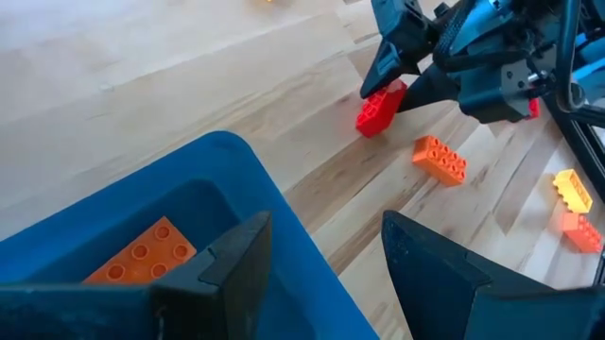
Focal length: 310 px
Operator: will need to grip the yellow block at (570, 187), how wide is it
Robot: 1.6 inches
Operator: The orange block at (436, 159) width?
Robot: 1.4 inches
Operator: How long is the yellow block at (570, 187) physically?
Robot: 2.9 inches
